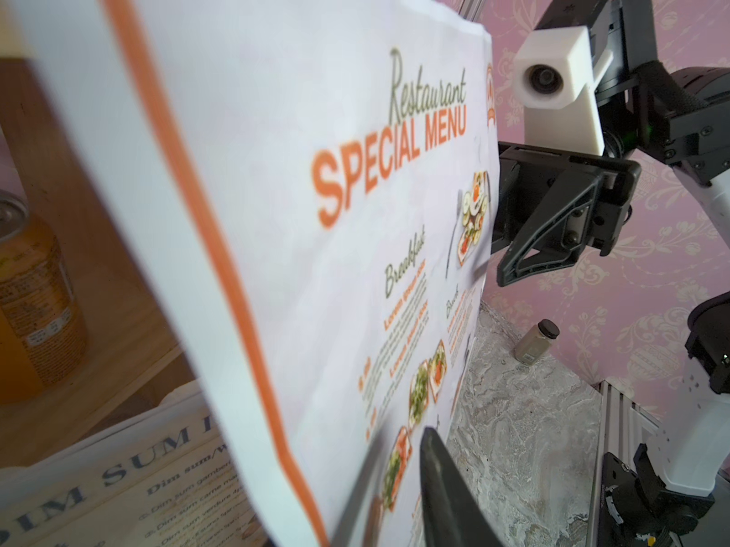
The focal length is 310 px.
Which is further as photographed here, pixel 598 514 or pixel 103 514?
pixel 598 514

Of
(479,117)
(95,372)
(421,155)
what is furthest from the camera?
(95,372)

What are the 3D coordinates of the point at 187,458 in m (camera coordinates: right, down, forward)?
(-0.098, 0.096, 0.176)

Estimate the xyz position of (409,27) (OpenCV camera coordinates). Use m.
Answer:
(0.010, -0.052, 0.068)

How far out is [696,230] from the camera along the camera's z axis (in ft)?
1.84

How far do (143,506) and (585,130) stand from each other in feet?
1.11

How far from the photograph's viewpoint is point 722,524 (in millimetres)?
551

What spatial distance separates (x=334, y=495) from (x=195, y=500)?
0.18 meters

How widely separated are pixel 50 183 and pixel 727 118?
20.34 inches

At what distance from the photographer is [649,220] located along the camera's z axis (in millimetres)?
601

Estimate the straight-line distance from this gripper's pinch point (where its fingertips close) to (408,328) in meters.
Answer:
0.03

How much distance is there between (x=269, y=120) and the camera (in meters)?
0.04

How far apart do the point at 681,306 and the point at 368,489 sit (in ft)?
2.80

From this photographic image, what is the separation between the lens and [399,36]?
0.213 feet

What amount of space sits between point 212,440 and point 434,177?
0.605ft

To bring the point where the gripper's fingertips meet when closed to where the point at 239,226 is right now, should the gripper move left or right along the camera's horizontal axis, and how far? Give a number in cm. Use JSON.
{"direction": "left", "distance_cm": 2.2}

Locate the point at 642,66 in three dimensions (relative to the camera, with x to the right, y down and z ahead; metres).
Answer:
(0.203, -0.142, 0.210)

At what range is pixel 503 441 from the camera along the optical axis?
1.781ft

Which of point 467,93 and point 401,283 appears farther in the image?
point 467,93

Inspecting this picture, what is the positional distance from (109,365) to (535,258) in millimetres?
319

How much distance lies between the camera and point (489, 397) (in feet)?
1.98

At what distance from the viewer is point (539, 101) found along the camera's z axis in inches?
6.88

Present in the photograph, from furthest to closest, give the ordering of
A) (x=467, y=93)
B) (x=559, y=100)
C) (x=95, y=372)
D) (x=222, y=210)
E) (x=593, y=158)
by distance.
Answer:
(x=95, y=372) → (x=593, y=158) → (x=559, y=100) → (x=467, y=93) → (x=222, y=210)

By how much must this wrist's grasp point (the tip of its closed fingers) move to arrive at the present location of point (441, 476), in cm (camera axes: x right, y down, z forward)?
(1.2, -0.4, -2.4)

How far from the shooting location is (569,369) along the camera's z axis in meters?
0.74

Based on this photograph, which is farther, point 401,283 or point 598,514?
point 598,514

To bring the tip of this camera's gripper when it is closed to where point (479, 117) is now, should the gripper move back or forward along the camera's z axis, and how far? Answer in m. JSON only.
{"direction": "forward", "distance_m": 0.043}
